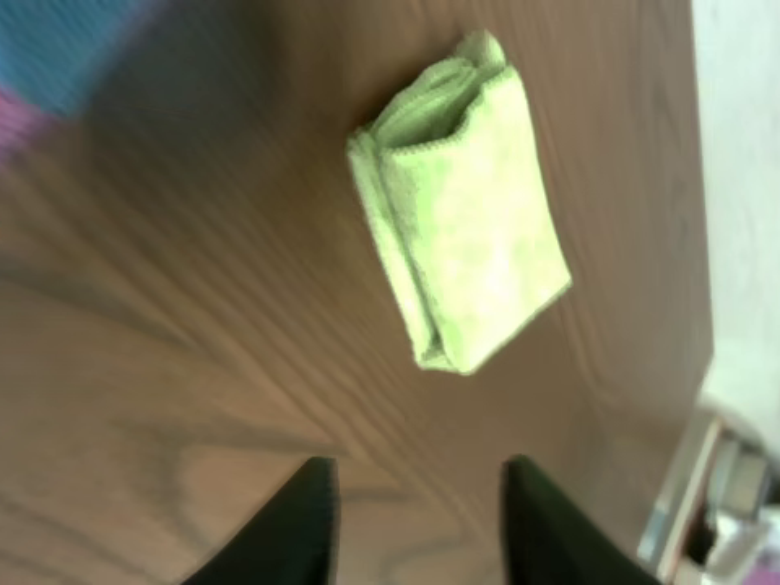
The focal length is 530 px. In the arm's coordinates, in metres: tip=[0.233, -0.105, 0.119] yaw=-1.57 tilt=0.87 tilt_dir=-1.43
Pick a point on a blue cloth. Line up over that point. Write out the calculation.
Blue cloth: at (34, 43)
Where the gripper would land: (108, 304)
Error right in the picture ≈ -0.022 m
Error up in the picture ≈ 0.074 m
Picture right, in the arm's axes = (cos(yaw), sin(yaw)) = (cos(-1.57), sin(-1.57)) = (0.001, -1.000)
Picture up, in the arm's axes = (-sin(yaw), cos(yaw)) = (1.000, 0.001)
Move = error right × picture right + error up × picture up = -0.022 × (0.001, -1.000) + 0.074 × (1.000, 0.001) = (0.074, 0.022) m
New position = tip + move = (0.233, -0.105) + (0.074, 0.022) = (0.307, -0.083) m
Distance to move = √(0.074² + 0.022²) = 0.077 m
Lined up to begin with (within 0.02 m)? 0.077 ≥ 0.02, so no
